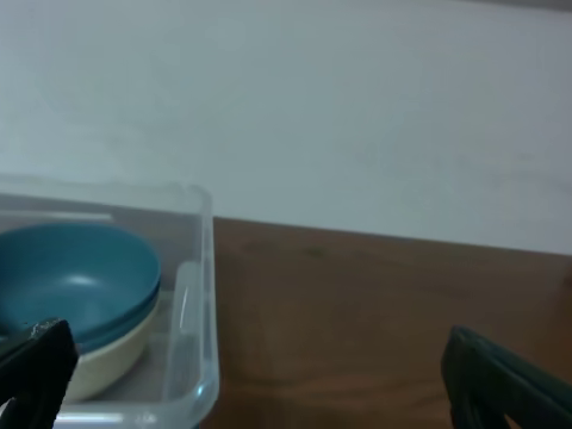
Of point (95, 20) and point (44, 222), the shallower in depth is point (44, 222).
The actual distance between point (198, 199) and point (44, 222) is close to 153 millimetres.
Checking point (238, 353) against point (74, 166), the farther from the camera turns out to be point (74, 166).
